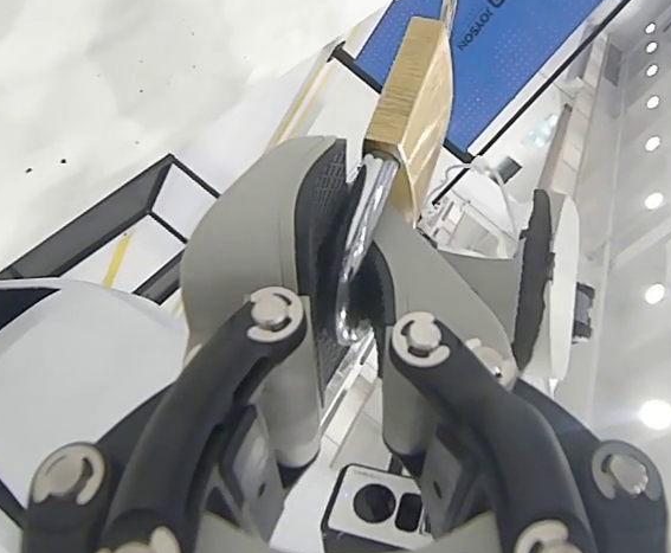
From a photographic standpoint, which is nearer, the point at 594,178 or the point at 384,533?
the point at 384,533

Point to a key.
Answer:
(447, 0)

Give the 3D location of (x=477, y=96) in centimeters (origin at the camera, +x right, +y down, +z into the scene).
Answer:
(90.8, -114.4, 348.1)

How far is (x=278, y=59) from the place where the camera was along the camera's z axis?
402 millimetres

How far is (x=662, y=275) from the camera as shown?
293.12 inches

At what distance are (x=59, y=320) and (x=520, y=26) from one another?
3.274m

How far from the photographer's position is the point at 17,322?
0.478 meters

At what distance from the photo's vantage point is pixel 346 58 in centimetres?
386.0

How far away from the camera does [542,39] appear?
3081 millimetres

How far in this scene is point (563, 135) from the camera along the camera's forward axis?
8.307 m

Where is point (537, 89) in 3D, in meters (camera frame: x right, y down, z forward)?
(1.245, -1.141, 3.315)

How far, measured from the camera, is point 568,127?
8.335 meters

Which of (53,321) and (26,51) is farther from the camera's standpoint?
(53,321)

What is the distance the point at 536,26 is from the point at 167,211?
7.720 feet

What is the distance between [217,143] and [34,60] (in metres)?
3.211

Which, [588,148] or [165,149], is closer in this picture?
[165,149]

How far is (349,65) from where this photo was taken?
12.710ft

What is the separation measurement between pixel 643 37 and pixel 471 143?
25.357ft
